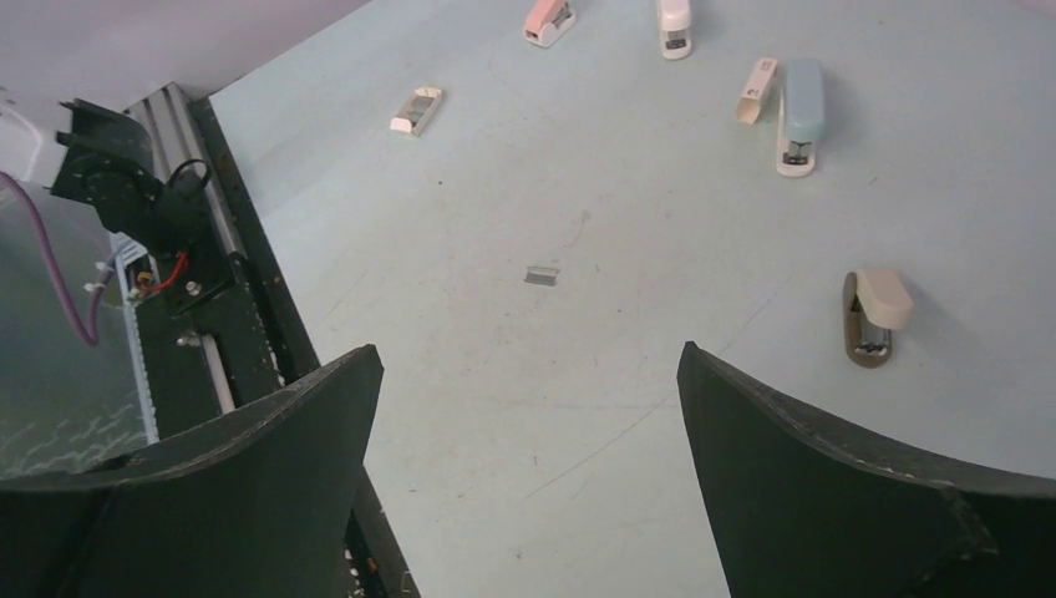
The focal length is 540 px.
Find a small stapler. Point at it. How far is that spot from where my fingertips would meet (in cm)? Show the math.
Where the fingertips would meet: pixel (526, 360), depth ≈ 14.9 cm
Small stapler: pixel (878, 304), depth ≈ 33.1 cm
Forward = object depth − fingertip depth = 33.1 − 14.9 = 18.2 cm
Right of the fingertips ≈ 21.6 cm
Down from the fingertips ≈ -1.3 cm
Total distance = √(forward² + right² + down²) = √(18.2² + 21.6² + (-1.3)²) = 28.3 cm
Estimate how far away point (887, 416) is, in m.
0.350
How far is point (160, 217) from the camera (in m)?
0.513
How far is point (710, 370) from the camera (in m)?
0.124
